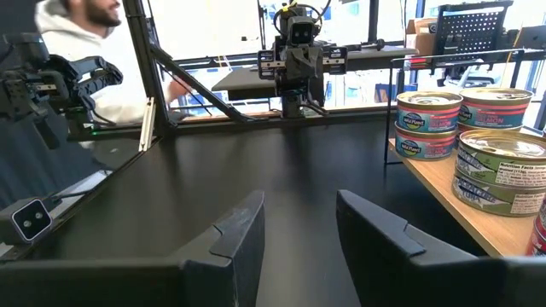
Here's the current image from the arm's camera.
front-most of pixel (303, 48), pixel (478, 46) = pixel (303, 48)
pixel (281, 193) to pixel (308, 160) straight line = 12.5 cm
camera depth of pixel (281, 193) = 43.7 cm
